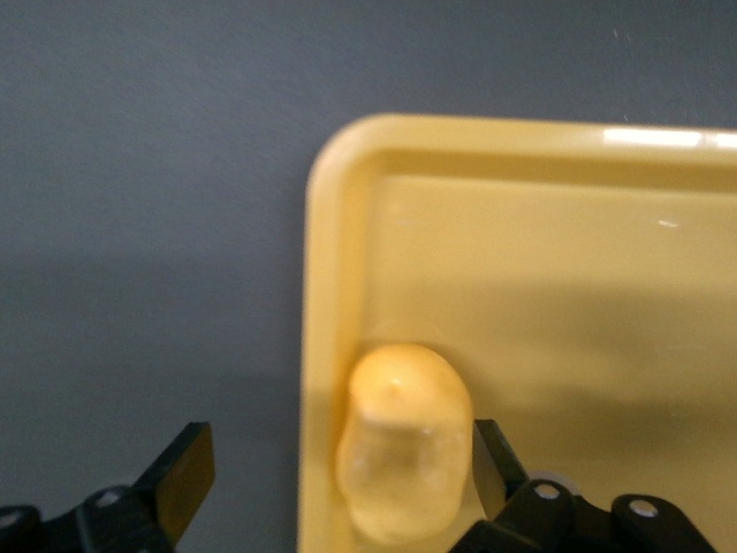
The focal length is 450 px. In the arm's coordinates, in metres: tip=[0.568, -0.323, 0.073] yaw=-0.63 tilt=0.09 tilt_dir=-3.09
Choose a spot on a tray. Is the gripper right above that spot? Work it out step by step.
Tray: pixel (556, 256)
Spot straight below the gripper: (355, 405)
Gap right in the image ≈ 0.099 m
Gap up in the image ≈ 0.065 m
Image right, in the arm's axes = (cos(yaw), sin(yaw)) = (cos(-0.63), sin(-0.63)) = (0.808, -0.589)
Image up, in the arm's axes = (-sin(yaw), cos(yaw)) = (0.589, 0.808)
Move = gap right × image right + gap up × image up = 0.099 × (0.808, -0.589) + 0.065 × (0.589, 0.808) = (0.118, -0.006) m
Target = tip + move = (0.568, -0.323) + (0.118, -0.006) = (0.686, -0.329) m
Length of the move = √(0.118² + (-0.006)²) = 0.118 m
Lined up (within 0.02 m)? 0.118 ≥ 0.02, so no
